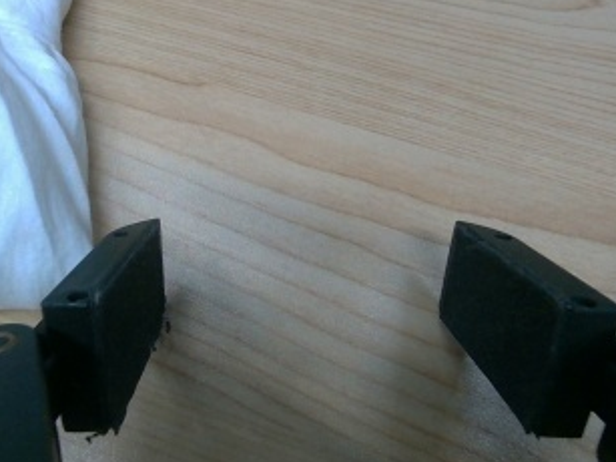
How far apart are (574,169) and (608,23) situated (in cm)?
6.8

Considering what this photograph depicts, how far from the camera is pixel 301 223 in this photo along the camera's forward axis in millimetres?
139

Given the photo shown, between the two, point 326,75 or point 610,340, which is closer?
point 610,340

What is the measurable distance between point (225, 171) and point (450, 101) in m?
0.080

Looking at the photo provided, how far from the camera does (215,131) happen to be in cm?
15.1

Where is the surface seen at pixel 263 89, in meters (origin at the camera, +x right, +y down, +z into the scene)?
(-0.016, -0.051, 0.157)

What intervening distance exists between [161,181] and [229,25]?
71 mm

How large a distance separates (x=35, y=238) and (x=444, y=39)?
0.501 ft

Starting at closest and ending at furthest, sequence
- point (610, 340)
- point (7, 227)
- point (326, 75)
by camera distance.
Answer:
point (610, 340) < point (7, 227) < point (326, 75)

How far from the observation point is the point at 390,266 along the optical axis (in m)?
0.136

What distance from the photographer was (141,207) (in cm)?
14.1

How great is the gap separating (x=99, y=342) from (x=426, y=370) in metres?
0.092

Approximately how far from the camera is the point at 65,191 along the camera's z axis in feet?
0.425

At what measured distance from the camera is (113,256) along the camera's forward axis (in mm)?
77

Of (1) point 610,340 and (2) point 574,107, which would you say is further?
(2) point 574,107

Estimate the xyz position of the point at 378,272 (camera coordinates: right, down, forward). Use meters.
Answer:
(0.021, 0.012, 0.135)

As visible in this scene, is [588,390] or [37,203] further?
[37,203]

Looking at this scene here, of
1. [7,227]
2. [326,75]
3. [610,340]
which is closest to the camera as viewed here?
[610,340]

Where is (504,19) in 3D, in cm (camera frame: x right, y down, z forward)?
(7.2, -7.8, 16.9)

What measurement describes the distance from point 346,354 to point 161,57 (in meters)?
0.128

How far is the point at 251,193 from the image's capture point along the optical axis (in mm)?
142

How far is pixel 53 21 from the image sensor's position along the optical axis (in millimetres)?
156

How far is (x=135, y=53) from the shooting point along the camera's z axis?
6.45 inches
